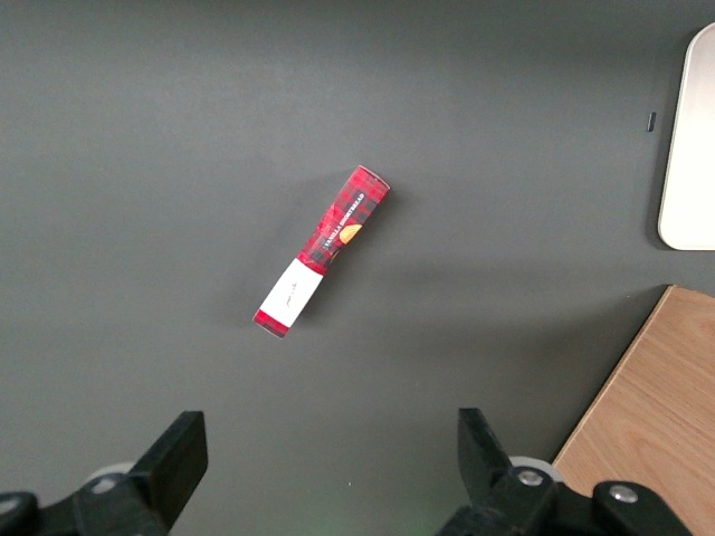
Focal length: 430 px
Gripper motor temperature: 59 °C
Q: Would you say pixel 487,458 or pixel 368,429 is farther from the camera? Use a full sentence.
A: For pixel 487,458 versus pixel 368,429, the deeper object is pixel 368,429.
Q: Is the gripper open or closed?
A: It is open.
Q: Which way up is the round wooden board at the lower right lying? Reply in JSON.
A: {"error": "the wooden object at the lower right is not round; it has straight edges and a corner"}
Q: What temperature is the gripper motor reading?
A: The gripper motor is reading 59 °C.
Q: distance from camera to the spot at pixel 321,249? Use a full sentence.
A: The depth of the spot at pixel 321,249 is 474 mm.
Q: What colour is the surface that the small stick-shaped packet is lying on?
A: Grey
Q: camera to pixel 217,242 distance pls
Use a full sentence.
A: From where the picture was taken, pixel 217,242 is about 548 mm away.
